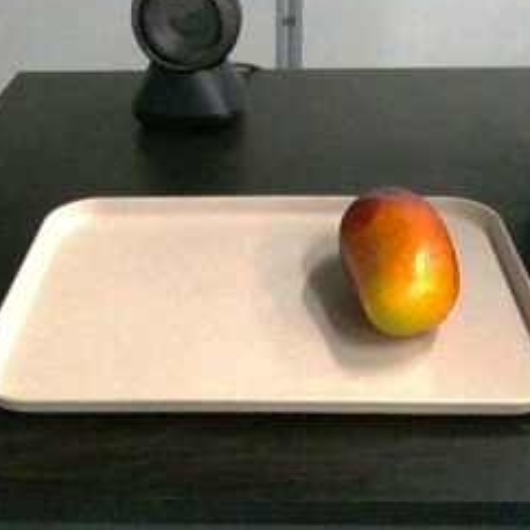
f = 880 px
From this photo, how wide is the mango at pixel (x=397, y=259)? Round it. I'd estimate 6 cm.
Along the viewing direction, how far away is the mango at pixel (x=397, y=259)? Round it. Somewhere near 46 cm.
